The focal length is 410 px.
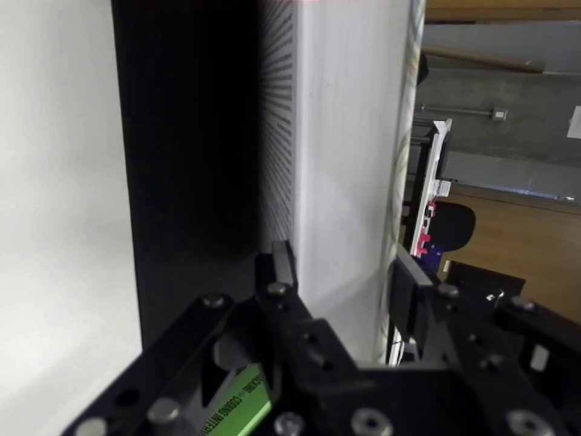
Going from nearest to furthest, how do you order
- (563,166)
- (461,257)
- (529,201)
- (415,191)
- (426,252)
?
(415,191)
(426,252)
(563,166)
(529,201)
(461,257)

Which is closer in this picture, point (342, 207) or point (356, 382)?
point (356, 382)

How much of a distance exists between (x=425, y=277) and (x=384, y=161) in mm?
42

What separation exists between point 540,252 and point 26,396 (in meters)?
4.158

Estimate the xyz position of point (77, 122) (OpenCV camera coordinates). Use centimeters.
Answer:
(-9.2, -4.1, 17.3)

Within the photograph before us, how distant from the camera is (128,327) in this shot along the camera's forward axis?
0.231 meters

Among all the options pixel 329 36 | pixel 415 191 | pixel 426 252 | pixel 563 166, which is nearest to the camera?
pixel 329 36

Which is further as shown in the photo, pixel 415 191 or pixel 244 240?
pixel 415 191

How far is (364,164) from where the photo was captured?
0.146 meters

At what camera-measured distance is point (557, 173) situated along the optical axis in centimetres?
326.9

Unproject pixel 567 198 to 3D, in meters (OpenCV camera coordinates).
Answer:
(2.217, -0.159, 3.545)

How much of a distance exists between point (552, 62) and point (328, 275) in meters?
3.862

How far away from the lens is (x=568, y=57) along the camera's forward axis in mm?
3245

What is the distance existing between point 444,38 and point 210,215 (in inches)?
148.55

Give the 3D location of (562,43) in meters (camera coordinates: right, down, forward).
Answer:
(1.998, -1.292, 3.248)

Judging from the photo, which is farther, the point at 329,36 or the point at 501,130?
the point at 501,130

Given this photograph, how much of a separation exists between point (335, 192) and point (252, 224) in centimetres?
20.1

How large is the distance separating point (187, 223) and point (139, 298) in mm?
56

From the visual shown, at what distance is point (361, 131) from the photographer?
0.142 m

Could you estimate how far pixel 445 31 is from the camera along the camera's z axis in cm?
350.0

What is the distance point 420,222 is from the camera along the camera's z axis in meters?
2.312

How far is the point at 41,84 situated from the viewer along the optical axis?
0.154 meters

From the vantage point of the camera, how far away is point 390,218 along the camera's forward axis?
15.3cm
